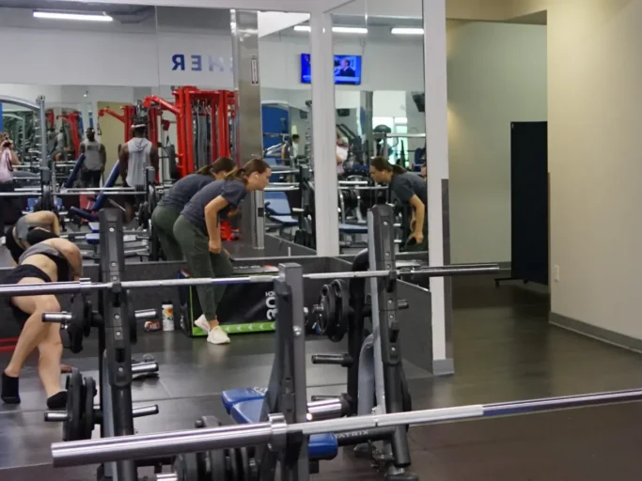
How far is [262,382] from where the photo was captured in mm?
5443

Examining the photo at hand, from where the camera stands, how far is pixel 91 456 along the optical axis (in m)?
1.54

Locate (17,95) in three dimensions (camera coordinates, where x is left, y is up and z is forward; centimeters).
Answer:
(258, 124, 699)

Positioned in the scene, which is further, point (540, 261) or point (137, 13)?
point (540, 261)

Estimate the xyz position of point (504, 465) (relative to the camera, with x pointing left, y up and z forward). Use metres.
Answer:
(-0.88, -1.08, 3.95)

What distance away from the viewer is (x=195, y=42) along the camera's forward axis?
304 inches

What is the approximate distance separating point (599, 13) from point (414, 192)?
214 cm

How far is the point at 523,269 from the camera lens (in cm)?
894

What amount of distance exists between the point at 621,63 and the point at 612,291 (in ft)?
5.62

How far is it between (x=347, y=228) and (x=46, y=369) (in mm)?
3047

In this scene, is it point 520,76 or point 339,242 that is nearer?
point 339,242

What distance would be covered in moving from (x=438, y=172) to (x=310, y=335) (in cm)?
211

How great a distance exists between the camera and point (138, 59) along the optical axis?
7661 mm

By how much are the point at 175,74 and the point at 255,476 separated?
610 centimetres

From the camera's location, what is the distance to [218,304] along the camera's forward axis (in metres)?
6.94

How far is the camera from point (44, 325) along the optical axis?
4.84 meters

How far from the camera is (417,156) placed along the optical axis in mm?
5661

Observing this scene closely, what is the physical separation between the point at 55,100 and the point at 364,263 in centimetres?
433

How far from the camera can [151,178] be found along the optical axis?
24.4 ft

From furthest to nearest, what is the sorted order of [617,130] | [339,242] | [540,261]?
[540,261], [339,242], [617,130]

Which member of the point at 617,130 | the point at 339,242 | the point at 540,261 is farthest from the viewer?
the point at 540,261

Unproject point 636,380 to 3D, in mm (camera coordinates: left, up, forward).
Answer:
(-2007, -893, 5247)
